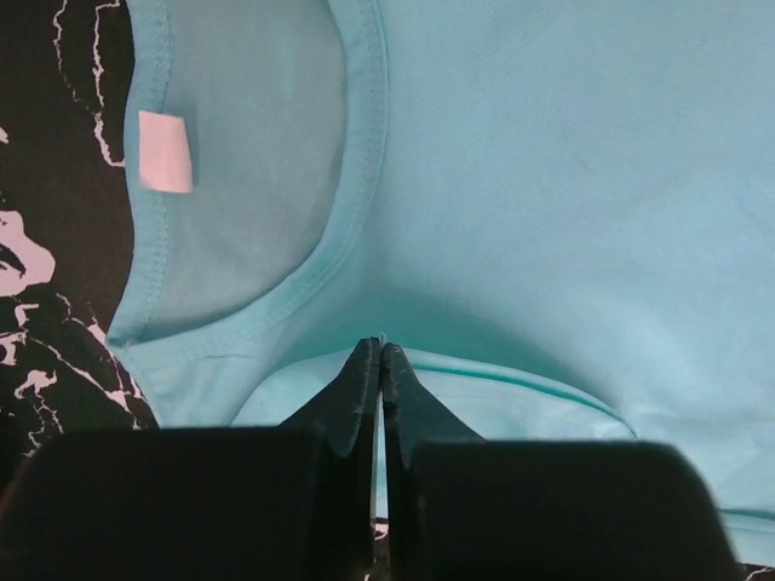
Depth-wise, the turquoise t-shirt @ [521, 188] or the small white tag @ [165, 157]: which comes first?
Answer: Looks like the small white tag.
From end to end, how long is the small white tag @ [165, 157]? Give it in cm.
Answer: It's 2.5 centimeters long.
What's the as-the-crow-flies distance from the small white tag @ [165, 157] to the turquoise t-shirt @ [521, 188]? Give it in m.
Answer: ~0.129 meters
